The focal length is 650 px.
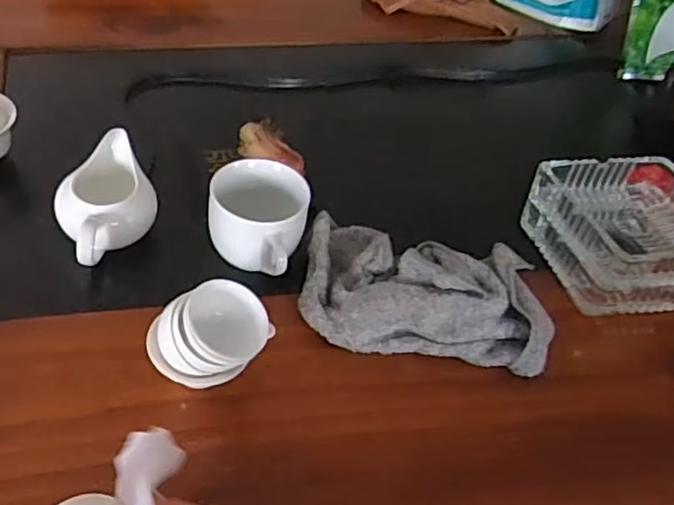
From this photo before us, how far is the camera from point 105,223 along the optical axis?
470 mm

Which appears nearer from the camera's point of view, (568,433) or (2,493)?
(2,493)

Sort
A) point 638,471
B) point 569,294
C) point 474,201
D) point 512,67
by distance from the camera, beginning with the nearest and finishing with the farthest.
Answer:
1. point 638,471
2. point 569,294
3. point 474,201
4. point 512,67

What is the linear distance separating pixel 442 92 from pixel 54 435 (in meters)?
0.589

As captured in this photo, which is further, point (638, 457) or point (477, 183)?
point (477, 183)

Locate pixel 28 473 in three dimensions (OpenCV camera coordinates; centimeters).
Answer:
(-19.1, 13.7, 37.1)

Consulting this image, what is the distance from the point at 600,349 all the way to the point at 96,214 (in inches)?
16.19

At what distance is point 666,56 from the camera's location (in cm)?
84.0

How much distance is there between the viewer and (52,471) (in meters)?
0.374

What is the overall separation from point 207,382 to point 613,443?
272mm

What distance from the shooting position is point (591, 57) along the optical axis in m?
0.907

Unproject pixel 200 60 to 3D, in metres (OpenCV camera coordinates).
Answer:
(-0.158, -0.217, 0.721)

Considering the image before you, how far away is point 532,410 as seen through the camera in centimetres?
47.1

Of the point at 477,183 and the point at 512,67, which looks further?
the point at 512,67

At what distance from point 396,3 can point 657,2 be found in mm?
299

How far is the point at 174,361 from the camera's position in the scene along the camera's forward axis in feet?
1.288

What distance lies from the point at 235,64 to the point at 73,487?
0.511 meters

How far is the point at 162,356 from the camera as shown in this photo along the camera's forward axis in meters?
0.395

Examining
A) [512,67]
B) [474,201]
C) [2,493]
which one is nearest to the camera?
[2,493]

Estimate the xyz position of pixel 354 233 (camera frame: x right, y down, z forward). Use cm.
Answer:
(1.1, -1.5, 53.7)

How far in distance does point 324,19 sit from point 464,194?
15.00 inches

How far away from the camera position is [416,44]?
851 millimetres

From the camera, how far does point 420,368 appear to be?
481 millimetres
